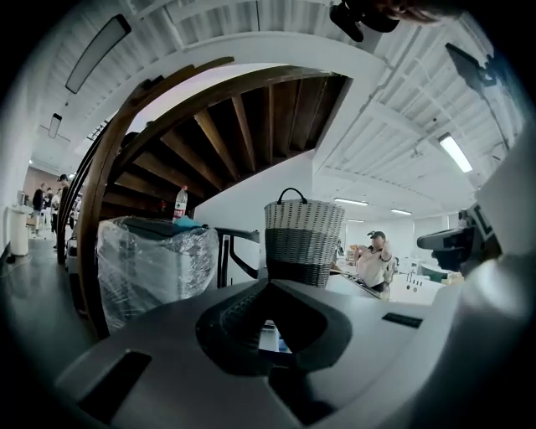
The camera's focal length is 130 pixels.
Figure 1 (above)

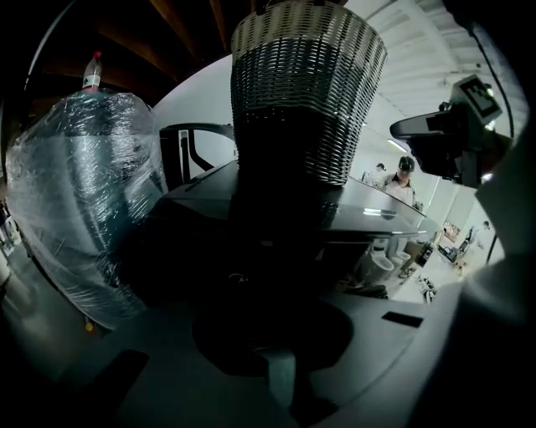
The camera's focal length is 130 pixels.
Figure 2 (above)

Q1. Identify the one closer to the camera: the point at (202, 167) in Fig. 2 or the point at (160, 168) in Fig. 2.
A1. The point at (160, 168) in Fig. 2

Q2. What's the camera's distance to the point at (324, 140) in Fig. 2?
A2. ~20.7 cm

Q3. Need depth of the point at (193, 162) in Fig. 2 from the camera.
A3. ~80.9 cm

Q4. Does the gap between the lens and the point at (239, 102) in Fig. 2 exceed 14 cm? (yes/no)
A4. Yes

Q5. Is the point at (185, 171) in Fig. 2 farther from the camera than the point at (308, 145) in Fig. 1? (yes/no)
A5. No

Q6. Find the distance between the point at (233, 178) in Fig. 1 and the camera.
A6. ~176.8 cm

